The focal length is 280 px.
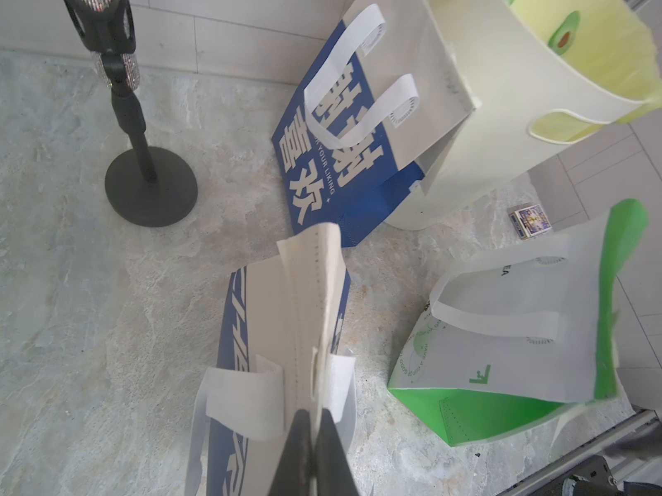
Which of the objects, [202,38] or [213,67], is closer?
[202,38]

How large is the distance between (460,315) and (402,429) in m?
0.190

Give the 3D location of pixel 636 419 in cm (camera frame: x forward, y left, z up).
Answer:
(55.7, -58.4, -30.9)

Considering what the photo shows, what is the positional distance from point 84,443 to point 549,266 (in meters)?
0.497

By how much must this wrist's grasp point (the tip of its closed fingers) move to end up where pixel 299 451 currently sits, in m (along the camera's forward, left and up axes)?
(-0.024, 0.002, 0.005)

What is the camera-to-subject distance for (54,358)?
274 mm

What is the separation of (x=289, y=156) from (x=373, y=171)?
0.537 feet

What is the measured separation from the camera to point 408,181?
1.080 ft

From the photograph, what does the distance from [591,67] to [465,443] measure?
0.470m

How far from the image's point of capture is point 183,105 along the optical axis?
436 millimetres

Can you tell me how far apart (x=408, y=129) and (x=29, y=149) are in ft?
1.505

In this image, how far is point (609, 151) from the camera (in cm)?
64.5

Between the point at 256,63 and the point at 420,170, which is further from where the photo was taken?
the point at 256,63

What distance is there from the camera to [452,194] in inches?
16.47

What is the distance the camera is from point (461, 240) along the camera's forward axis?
571 mm

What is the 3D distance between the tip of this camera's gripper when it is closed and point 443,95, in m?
0.259

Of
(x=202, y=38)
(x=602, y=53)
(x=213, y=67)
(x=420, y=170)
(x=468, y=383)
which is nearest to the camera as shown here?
(x=468, y=383)

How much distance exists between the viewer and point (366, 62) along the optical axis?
0.310m

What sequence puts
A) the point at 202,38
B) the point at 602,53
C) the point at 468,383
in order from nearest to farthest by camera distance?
the point at 468,383, the point at 602,53, the point at 202,38

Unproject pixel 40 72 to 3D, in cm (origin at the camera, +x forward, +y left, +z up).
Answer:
(36.6, 40.2, 22.7)

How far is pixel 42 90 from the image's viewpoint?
360mm

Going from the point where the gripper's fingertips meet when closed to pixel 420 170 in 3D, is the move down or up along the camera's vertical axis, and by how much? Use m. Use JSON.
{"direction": "up", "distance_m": 0.133}

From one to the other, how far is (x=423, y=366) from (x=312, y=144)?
0.303 metres

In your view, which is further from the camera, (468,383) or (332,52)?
(332,52)

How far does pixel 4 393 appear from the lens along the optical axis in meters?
0.250

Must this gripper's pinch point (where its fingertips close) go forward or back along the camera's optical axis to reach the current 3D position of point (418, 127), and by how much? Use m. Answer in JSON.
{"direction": "forward", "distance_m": 0.177}

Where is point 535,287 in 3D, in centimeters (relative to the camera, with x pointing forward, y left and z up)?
(28.1, -19.7, -3.7)
